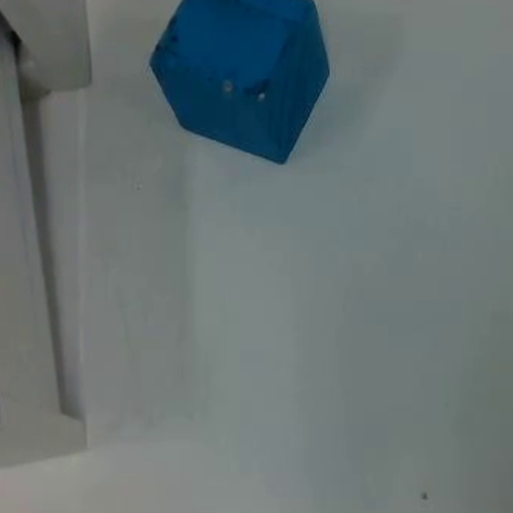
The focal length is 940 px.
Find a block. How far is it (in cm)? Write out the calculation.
Position in the image: (238, 70)
Edge pixels: (165, 30), (321, 93)
Size in pixels = √((321 - 165)² + (93 - 30)²) = 168 px
Actual size ≈ 6.9 cm
Depth = focal length · actual size / size in pixels = 940 · 6.9 / 168 = 38.6 cm
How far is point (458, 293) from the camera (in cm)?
37.5
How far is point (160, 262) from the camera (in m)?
0.39
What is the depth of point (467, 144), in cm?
39.5
